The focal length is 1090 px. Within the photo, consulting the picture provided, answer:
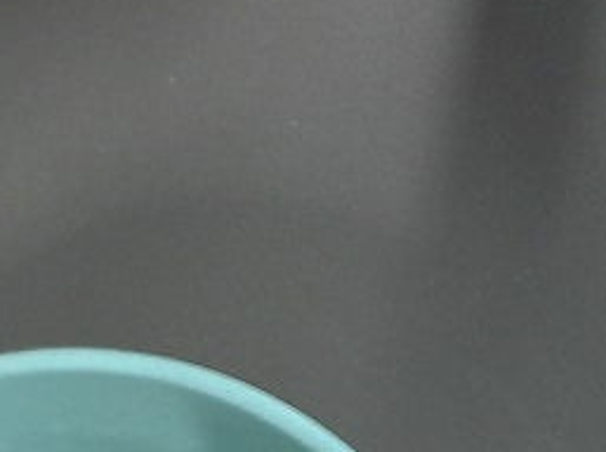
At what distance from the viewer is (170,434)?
193 mm

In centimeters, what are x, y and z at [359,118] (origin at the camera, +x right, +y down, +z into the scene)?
(1.1, -2.1, 21.7)

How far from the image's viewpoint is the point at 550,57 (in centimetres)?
21.3

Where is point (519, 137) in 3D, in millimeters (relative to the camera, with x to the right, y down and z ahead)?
(43, -18, 213)

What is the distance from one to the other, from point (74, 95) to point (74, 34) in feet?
0.041

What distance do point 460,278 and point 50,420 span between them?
0.262 ft

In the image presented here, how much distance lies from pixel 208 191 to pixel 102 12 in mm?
42

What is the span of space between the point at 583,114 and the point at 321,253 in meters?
0.059

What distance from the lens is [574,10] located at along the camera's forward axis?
0.213 m

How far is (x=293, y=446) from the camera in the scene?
19.8 cm

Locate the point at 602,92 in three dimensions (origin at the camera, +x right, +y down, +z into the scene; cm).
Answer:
(5.9, -2.7, 21.2)

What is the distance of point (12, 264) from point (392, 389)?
0.079m

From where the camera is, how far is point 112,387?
187 mm

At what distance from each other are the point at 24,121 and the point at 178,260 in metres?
0.042

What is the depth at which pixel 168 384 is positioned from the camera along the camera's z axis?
18.9 cm

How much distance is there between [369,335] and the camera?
0.214 m

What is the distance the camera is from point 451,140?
215 mm

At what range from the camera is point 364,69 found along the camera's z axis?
21.8cm
